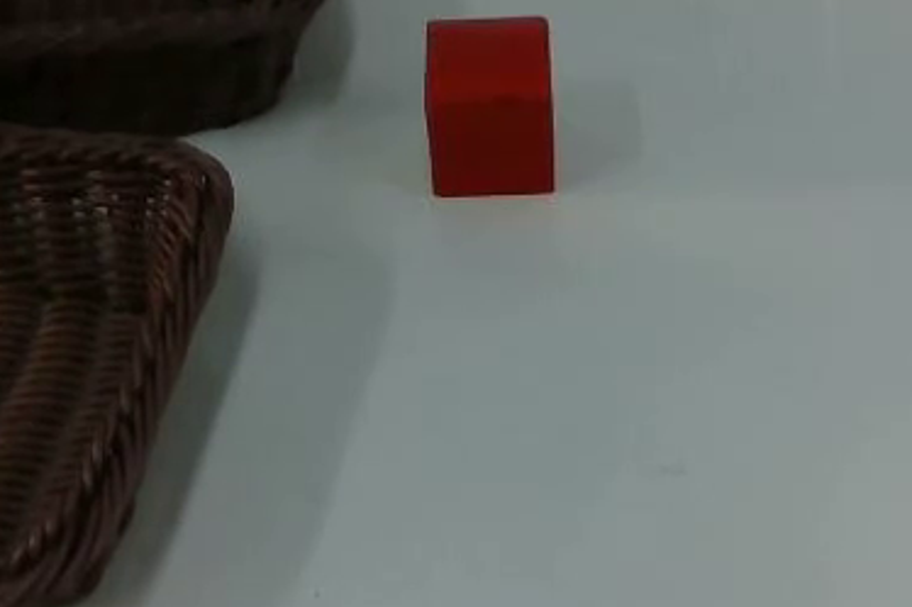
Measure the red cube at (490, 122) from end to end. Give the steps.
Real size ≈ 6.6 cm
Edge pixels: (486, 19), (493, 192)
Size in the image = √((493 - 486)² + (192 - 19)²) = 173 px
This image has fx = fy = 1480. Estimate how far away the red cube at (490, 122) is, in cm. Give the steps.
Depth = focal length · real size / size in the image = 1480 · 6.6 / 173 = 56.5 cm
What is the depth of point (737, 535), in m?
0.48
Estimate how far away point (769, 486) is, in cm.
49.2
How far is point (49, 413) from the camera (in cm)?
51.0
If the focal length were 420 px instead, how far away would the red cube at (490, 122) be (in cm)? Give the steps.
Depth = focal length · real size / size in the image = 420 · 6.6 / 173 = 16.0 cm
